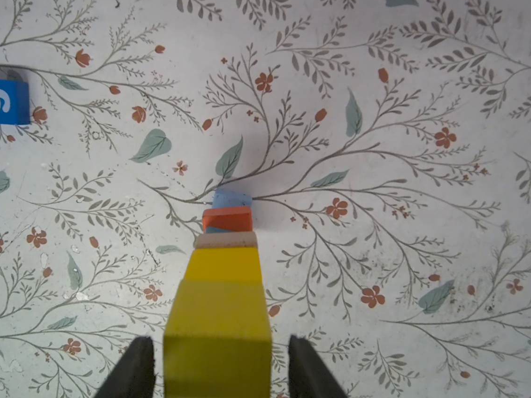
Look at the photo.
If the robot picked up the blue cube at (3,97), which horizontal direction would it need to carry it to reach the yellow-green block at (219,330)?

Right.

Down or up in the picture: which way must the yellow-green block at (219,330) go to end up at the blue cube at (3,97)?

Up.

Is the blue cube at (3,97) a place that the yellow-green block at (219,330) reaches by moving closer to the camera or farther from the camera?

Farther.

